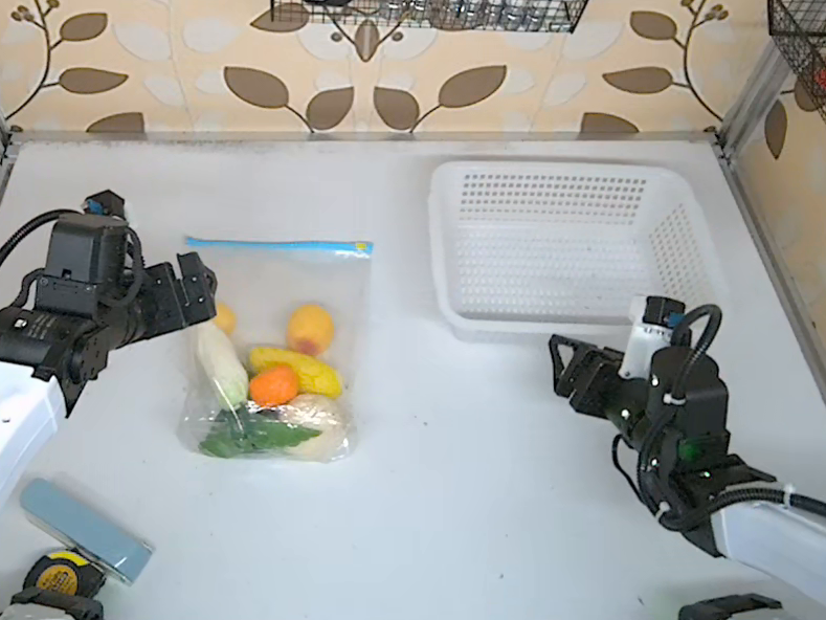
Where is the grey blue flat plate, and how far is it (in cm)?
(76, 523), 85.4 cm
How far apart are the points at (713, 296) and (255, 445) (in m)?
0.568
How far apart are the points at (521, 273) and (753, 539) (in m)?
0.504
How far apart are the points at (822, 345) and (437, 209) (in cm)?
56.8
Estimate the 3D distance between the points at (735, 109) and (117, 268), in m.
1.026
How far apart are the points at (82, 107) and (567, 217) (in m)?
0.763
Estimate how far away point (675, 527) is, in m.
0.659
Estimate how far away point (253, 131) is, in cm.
125.6
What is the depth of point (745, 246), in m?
1.103
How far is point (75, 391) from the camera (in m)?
0.574
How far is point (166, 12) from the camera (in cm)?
108.7
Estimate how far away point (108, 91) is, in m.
1.202
